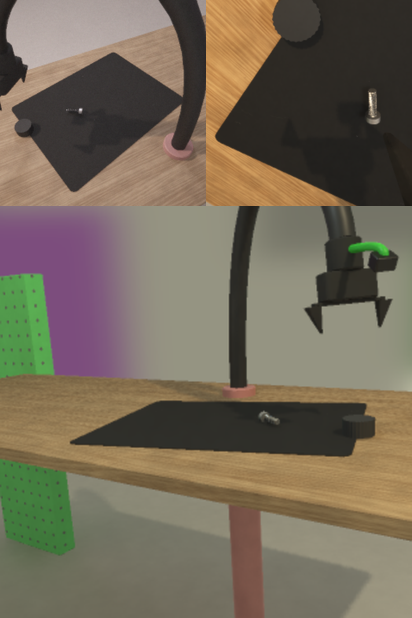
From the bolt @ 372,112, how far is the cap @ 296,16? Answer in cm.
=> 19.5
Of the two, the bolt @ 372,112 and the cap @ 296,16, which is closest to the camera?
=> cap
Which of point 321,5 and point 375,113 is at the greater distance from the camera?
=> point 375,113
